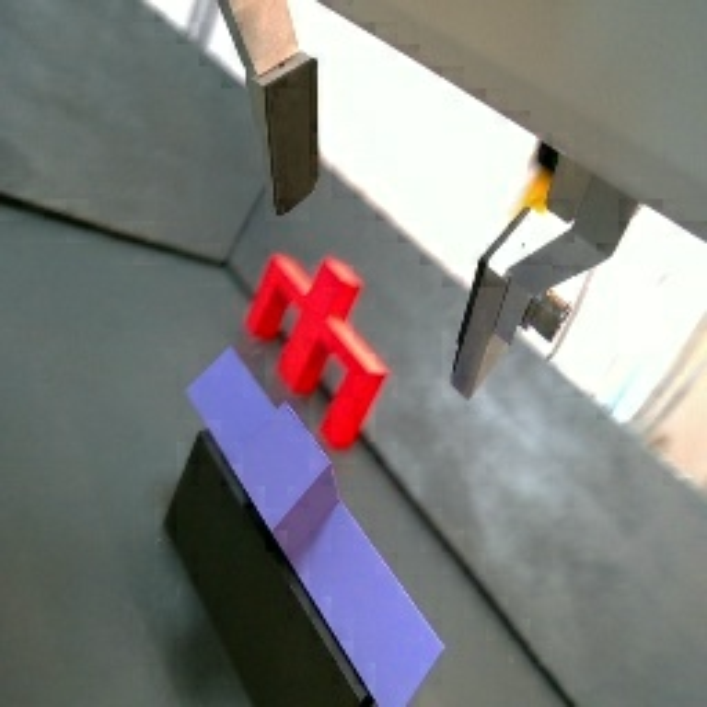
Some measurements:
Query: please estimate depth for the spot at pixel (608, 686)
Answer in inches.
Result: 12.9
Query: Could you estimate how far the spot at pixel (614, 575) is from the camera? Answer in inches.
Result: 14.3
Query: How far into the scene is the spot at pixel (523, 678), counting from the camera? Answer in inches.
Result: 12.7
Query: Which object lies further away from the lens, the spot at pixel (307, 473) or the spot at pixel (167, 156)?
Result: spot at pixel (167, 156)
Query: What distance separates the spot at pixel (470, 644) from the camera? Answer in inches.
Result: 12.3
Query: Estimate how far from the lens the spot at pixel (272, 666) is. Answer in inches.
Result: 7.3
